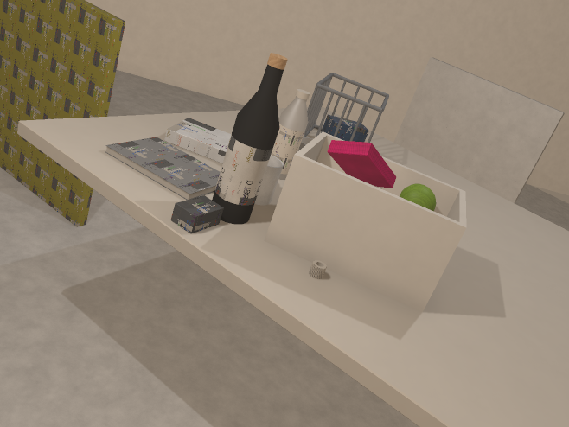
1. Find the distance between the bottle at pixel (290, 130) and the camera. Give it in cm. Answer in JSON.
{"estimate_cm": 119.1}
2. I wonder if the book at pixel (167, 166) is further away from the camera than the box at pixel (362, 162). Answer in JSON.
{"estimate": true}
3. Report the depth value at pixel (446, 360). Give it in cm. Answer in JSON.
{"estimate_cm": 81.1}
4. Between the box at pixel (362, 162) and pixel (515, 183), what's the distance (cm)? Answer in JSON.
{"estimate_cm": 175.5}
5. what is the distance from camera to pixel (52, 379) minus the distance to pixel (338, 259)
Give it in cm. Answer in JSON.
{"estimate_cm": 49.1}
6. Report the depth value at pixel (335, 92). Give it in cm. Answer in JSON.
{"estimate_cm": 141.5}
